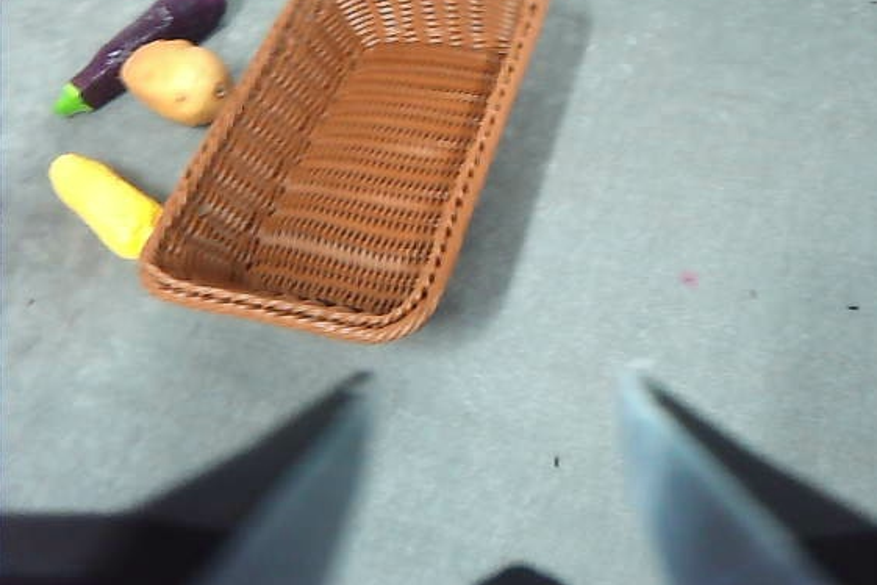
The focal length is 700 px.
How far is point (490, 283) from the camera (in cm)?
43.8
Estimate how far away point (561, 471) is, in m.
0.376
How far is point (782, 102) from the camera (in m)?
0.467
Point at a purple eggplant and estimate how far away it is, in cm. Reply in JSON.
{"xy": [188, 13], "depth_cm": 57.3}
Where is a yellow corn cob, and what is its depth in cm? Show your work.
Pixel: (118, 211)
Opposite edges: (86, 222), (117, 177)
Apparent size = √((117 - 86)² + (222 - 177)²) = 55 px
Real size ≈ 3.7 cm
Distance = focal length × real size / apparent size = 700 × 3.7 / 55 = 47.1 cm
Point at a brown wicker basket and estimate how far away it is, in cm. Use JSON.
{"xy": [316, 216], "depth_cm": 47.5}
